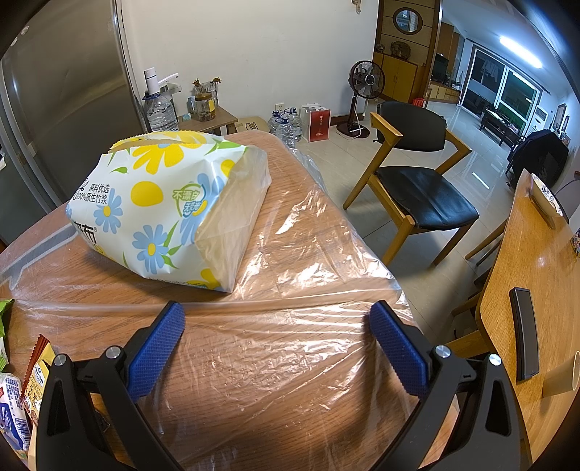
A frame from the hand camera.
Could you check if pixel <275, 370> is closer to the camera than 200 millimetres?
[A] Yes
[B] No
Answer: A
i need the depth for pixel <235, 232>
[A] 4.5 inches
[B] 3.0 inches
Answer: A
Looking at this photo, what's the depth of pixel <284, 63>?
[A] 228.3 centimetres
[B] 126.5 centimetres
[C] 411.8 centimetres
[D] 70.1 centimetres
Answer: B
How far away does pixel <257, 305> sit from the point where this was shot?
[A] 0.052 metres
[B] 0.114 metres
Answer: B
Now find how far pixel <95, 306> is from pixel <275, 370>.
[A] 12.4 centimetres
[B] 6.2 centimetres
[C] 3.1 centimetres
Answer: A
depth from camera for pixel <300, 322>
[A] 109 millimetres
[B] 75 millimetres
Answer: A
